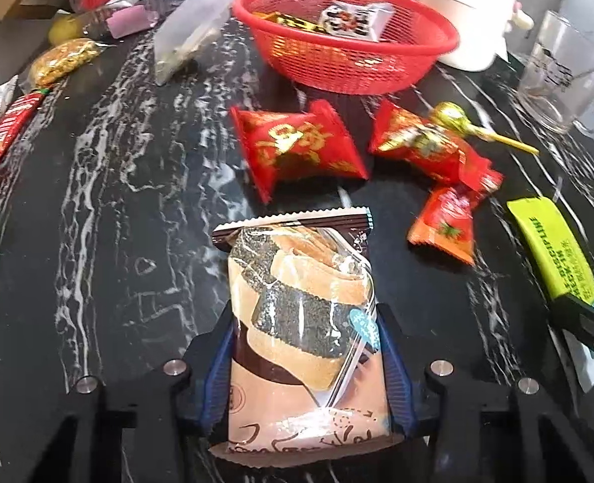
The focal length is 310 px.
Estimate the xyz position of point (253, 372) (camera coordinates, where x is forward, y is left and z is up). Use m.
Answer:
(0.094, 0.014, -0.043)

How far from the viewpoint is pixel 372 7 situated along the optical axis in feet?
0.686

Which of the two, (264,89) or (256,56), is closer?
(264,89)

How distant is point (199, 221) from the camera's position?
0.151 meters

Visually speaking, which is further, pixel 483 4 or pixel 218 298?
pixel 483 4

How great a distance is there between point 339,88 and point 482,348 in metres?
0.179

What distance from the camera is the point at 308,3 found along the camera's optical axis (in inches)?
9.29

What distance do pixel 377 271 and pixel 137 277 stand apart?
0.378ft

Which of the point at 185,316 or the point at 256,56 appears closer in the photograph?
the point at 185,316

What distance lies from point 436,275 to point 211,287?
0.107 meters

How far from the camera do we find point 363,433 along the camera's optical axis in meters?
0.080

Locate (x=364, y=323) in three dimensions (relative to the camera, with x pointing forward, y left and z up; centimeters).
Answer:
(10.4, -2.3, -2.9)

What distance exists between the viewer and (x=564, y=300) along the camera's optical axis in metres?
0.117

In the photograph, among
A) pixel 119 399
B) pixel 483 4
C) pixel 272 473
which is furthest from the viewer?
pixel 483 4

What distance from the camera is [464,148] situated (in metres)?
0.156

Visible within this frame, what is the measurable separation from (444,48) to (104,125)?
0.811 ft

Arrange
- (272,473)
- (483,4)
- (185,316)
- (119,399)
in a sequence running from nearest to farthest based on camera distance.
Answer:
(119,399) → (272,473) → (185,316) → (483,4)

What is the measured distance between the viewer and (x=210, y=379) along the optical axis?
78 mm

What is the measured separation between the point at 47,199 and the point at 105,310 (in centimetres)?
10.2

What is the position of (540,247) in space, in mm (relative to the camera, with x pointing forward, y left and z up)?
(138, -141, -5)

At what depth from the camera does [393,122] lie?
0.168m

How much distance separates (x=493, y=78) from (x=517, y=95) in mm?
37

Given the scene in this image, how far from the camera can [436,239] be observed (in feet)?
0.448
